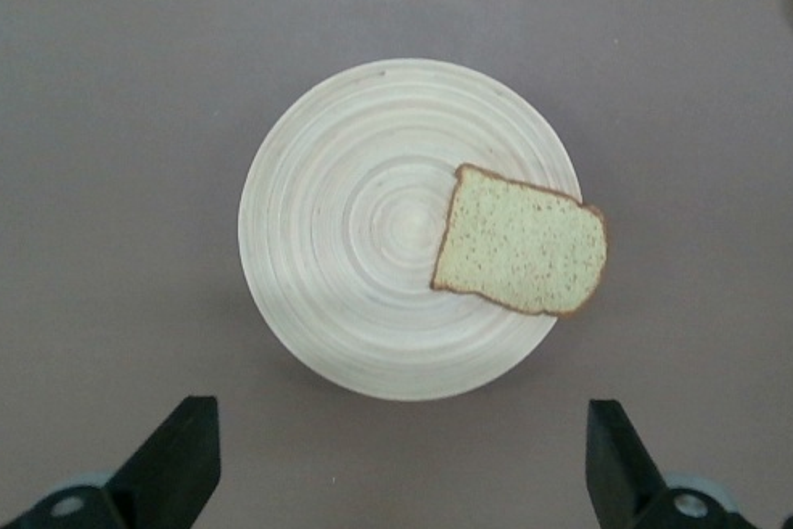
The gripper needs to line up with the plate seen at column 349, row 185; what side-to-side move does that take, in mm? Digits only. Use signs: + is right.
-76
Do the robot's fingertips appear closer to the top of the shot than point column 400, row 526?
yes
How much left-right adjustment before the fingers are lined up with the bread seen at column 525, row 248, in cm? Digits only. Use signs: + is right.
7.8
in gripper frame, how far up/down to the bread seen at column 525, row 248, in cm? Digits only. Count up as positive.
-3.3
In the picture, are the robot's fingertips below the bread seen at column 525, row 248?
yes
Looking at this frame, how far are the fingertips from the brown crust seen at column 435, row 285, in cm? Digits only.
39.3
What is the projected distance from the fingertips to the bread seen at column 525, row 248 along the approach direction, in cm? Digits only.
37.4
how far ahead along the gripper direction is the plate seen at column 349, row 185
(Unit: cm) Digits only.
39.9
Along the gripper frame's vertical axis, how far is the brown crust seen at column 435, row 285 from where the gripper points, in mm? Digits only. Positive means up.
-69
